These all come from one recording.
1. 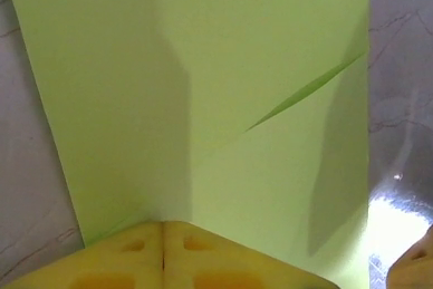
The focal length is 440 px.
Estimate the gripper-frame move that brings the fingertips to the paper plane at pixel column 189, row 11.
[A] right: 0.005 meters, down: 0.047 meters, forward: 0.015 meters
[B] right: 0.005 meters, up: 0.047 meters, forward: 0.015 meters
B
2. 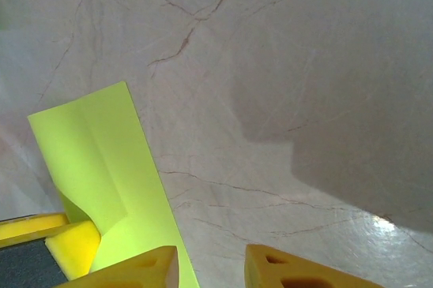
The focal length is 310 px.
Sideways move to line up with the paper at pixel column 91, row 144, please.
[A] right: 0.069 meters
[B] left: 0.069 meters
B
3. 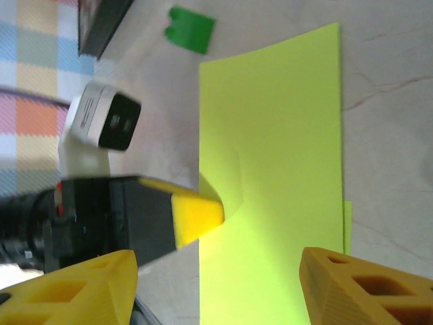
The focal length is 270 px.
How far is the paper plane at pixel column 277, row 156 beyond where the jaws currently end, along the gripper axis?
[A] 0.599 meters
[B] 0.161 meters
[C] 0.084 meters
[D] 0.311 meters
C
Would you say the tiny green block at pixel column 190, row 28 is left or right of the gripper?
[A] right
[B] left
B
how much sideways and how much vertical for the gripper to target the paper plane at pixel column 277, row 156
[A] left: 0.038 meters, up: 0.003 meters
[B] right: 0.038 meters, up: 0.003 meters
B
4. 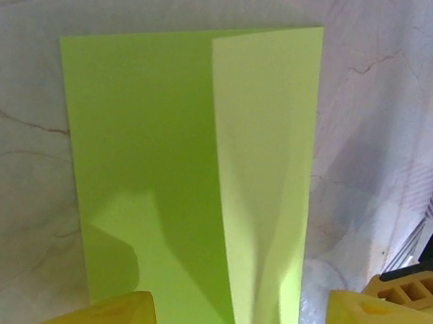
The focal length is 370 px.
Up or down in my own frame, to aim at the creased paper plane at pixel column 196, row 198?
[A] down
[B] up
B
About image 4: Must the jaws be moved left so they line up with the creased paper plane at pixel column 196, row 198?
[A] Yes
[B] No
A
